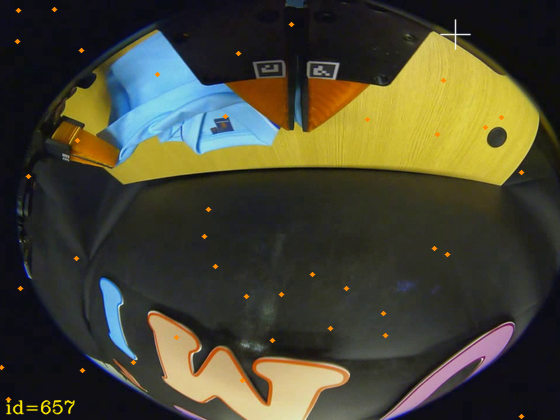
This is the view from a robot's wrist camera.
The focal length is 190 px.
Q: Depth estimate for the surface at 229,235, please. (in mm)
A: 255 millimetres
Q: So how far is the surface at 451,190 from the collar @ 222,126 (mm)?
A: 370 millimetres
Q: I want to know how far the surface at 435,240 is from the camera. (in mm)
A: 168 millimetres
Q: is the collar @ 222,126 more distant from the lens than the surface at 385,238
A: yes
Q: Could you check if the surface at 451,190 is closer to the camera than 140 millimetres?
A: no
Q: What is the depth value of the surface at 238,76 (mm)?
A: 62 millimetres
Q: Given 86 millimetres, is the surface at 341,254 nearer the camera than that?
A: no
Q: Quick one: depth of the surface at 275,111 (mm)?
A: 106 millimetres
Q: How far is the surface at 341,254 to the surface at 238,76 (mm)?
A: 207 millimetres
